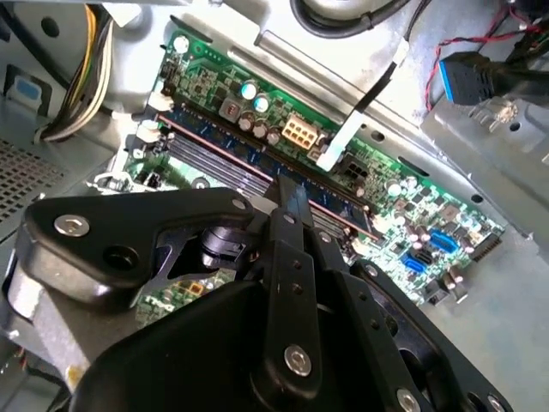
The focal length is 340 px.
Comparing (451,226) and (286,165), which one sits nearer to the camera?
(286,165)

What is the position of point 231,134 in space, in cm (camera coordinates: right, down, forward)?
(-2.4, -4.0, 19.3)

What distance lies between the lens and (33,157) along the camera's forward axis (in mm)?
184

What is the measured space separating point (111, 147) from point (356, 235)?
0.173 meters

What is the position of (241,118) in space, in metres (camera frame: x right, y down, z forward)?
(-0.018, -0.048, 0.189)

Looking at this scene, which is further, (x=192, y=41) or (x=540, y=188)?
(x=192, y=41)

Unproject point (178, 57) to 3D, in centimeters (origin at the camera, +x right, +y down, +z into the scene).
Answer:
(-5.2, -8.2, 18.6)

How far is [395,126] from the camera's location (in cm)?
21.2

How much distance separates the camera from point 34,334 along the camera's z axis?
73 millimetres

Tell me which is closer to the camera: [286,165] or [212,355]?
[212,355]

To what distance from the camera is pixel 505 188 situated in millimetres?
127

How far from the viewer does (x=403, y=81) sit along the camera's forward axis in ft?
0.651

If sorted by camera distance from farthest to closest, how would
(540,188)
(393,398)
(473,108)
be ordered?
(473,108)
(540,188)
(393,398)

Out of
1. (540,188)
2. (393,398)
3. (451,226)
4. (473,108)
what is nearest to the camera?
(393,398)

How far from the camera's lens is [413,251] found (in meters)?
0.236

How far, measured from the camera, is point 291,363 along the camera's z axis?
6.1 centimetres

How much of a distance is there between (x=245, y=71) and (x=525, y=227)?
15.0 centimetres

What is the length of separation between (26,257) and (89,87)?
160 mm

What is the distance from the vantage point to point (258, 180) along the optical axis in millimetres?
213

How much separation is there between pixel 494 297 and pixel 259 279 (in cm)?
19.5

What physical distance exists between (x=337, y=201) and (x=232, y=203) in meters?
0.107

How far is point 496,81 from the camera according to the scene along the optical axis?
5.39 inches
